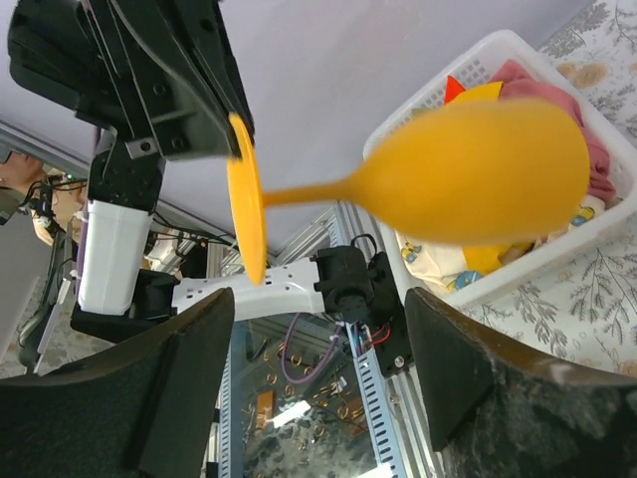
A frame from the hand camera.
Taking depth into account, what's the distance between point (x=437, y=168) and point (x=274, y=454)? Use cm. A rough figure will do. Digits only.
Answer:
63
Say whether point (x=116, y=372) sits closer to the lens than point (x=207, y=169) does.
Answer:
yes
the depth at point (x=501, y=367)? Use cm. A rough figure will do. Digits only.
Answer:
7
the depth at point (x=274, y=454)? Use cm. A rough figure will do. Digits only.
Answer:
65
